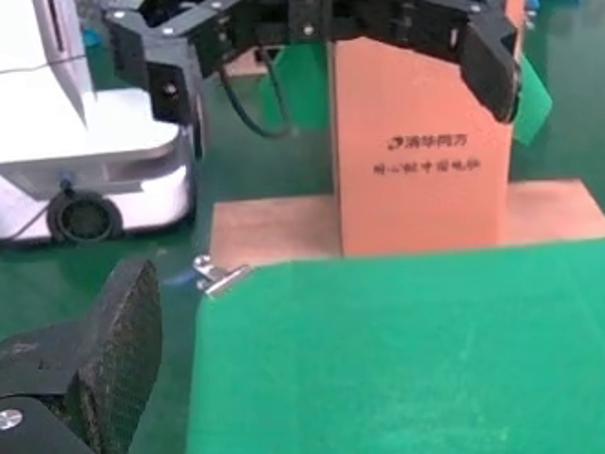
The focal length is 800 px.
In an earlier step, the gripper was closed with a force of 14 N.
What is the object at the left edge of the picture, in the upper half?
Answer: It is a white machine with a dark wheel.
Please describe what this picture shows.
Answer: The picture shows black robotic gripper parts around a surface covered in green cloth, with cardboard and a white wheeled machine in the background.
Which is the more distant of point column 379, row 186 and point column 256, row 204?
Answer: Point column 256, row 204
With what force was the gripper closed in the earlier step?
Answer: 14 N.
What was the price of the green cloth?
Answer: The photo cannot tell.
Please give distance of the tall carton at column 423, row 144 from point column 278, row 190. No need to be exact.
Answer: 82 cm
